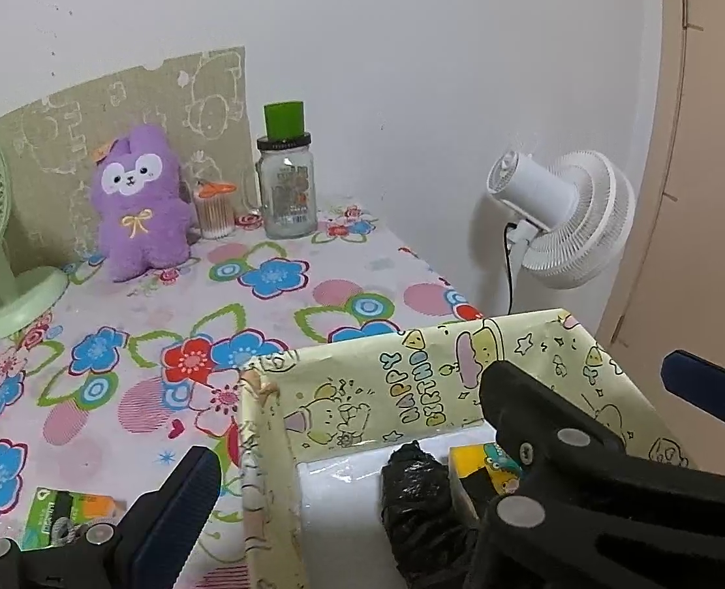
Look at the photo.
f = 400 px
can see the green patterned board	yes
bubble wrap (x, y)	not found
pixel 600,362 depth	19.8 cm
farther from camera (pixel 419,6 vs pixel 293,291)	pixel 419,6
